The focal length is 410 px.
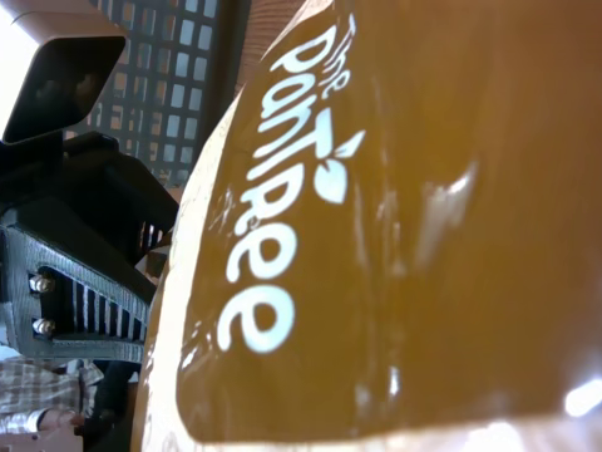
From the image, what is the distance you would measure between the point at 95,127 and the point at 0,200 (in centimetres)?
36.9

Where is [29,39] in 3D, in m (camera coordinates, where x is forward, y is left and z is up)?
(0.107, 0.077, 0.053)

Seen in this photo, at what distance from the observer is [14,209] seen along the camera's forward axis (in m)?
0.123

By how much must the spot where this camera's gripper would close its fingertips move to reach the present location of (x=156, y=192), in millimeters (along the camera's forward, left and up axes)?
(81, 55, 49)

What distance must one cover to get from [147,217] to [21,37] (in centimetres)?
8.3

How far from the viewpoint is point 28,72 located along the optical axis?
111mm

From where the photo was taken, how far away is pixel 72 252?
0.409ft

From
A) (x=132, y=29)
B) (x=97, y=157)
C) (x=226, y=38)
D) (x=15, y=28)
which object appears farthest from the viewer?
(x=226, y=38)

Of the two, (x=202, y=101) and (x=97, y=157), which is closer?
(x=97, y=157)

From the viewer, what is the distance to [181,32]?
18.14 inches

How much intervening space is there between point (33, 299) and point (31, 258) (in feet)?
0.067

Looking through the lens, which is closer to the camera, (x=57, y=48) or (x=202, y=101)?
(x=57, y=48)

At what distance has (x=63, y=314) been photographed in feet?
0.477

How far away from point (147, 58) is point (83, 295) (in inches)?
15.50

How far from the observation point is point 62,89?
0.126 meters

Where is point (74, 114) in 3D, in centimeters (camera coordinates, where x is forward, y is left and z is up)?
(13.9, 8.2, 4.0)

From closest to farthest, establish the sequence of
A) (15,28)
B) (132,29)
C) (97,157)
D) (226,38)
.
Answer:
(15,28), (97,157), (132,29), (226,38)

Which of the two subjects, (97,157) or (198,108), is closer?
(97,157)

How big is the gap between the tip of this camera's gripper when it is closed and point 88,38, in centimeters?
11.3

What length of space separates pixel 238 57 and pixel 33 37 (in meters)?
0.429

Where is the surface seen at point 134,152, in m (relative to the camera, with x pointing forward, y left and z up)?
(0.482, 0.205, 0.090)

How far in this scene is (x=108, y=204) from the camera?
17.4 cm

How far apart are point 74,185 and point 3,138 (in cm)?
4.1

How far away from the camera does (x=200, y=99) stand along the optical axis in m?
0.500

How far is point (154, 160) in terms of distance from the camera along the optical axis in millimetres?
498
